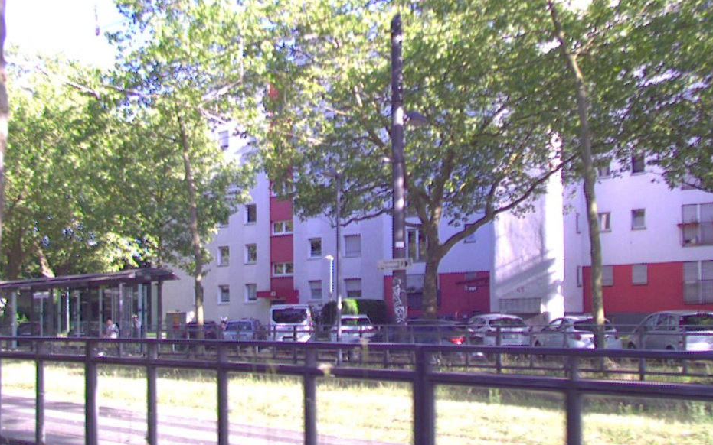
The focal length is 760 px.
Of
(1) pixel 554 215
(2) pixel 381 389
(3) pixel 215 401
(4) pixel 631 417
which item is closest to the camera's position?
(4) pixel 631 417

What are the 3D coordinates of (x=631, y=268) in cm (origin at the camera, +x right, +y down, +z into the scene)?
(1405, 233, 3961)

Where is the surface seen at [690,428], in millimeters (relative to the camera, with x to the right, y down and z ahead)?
(4049, 2435, 9245)

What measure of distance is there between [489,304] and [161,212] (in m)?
19.2

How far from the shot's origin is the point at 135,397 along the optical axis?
1299 centimetres

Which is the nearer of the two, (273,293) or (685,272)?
(685,272)

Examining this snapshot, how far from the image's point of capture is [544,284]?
1479 inches

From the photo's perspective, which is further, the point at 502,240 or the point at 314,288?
the point at 314,288

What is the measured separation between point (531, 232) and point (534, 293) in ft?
9.64

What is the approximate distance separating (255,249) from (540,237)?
24346mm

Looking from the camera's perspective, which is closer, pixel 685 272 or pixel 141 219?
pixel 685 272

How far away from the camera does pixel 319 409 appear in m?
10.8

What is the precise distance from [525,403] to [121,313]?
48.3 ft

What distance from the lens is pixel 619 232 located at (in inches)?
1579

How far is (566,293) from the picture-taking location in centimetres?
3854

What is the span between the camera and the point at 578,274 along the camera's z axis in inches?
1603

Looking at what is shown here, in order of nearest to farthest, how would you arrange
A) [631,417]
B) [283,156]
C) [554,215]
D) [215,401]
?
1. [631,417]
2. [215,401]
3. [283,156]
4. [554,215]

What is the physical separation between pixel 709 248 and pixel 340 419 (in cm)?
3256

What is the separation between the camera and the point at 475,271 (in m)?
44.3

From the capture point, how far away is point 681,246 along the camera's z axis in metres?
38.4

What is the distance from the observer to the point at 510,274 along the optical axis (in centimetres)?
3853

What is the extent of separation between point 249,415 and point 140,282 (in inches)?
556

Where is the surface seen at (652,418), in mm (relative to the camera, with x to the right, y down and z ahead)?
(3883, 2510, 9986)
